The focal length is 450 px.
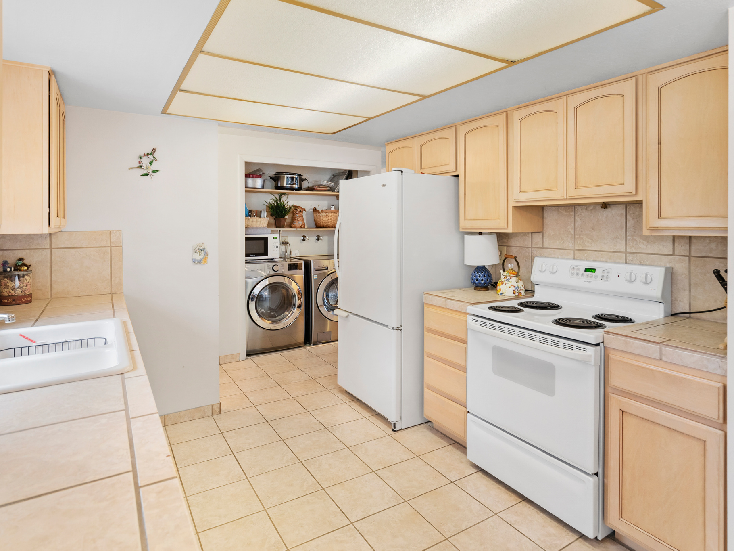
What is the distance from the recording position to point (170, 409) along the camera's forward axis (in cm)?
302

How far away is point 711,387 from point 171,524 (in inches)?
64.6

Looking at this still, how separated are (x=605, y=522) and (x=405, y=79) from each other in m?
2.13

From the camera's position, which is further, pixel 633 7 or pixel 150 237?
pixel 150 237

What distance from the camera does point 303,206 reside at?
206 inches

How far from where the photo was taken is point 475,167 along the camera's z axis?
9.40 ft

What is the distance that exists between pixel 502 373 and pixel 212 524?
1512mm

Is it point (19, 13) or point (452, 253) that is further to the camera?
point (452, 253)

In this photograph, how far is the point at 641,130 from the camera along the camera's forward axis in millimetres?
1969

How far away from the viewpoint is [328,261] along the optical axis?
488 centimetres

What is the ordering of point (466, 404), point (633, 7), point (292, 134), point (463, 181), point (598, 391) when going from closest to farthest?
point (633, 7)
point (598, 391)
point (466, 404)
point (463, 181)
point (292, 134)

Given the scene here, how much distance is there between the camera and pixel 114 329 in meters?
1.87

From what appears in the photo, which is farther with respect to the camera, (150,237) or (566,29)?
(150,237)

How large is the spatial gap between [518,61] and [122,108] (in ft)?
7.26

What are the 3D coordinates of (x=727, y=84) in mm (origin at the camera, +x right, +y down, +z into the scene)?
(1410, -744, 1701)

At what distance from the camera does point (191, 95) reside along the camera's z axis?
2379mm

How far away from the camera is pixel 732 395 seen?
1.40 metres

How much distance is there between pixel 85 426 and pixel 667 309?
7.66 ft

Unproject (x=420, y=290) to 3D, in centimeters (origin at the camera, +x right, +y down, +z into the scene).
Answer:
(35, 10, 292)

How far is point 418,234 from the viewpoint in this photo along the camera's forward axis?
2.88m

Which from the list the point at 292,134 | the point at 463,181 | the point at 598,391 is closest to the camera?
the point at 598,391

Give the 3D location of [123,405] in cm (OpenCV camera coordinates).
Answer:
(-60, 32, 111)

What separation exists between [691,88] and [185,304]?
2.97 metres
